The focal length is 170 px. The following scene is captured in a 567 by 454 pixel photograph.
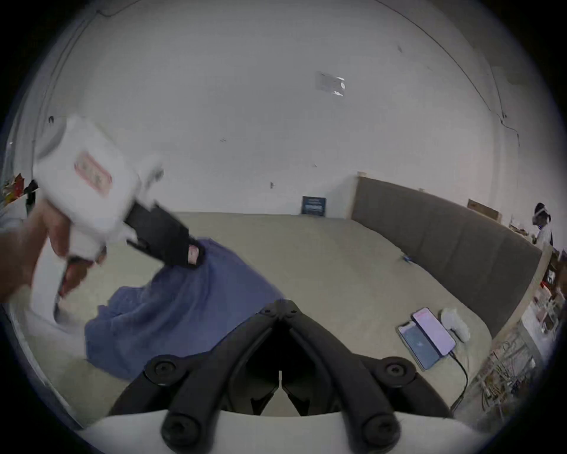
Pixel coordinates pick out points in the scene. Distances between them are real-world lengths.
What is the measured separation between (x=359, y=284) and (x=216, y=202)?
97.4cm

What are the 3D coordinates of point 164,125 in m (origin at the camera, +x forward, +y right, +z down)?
(0.801, -0.806, -0.688)

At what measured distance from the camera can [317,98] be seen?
35.53 inches

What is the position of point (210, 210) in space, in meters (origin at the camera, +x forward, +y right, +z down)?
(1.075, -0.504, -0.117)

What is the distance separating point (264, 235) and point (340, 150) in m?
0.820

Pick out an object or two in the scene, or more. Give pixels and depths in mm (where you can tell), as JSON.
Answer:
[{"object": "shirt", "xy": [171, 313]}, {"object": "bed", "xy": [322, 262], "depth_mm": 576}, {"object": "phones", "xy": [430, 333]}]

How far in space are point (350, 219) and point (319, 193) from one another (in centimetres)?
28.5

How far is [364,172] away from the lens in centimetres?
114.4

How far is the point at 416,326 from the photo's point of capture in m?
0.294

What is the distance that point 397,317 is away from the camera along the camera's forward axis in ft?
1.088

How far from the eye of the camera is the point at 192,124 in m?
0.847

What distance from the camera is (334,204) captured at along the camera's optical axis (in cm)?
120.2

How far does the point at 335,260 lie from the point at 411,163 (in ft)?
4.359

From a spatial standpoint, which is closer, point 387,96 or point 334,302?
point 334,302

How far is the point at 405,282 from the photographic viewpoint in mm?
446

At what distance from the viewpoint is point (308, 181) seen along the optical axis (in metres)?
1.113

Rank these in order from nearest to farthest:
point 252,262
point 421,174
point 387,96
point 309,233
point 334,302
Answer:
1. point 334,302
2. point 252,262
3. point 309,233
4. point 387,96
5. point 421,174

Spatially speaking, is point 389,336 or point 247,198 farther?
point 247,198
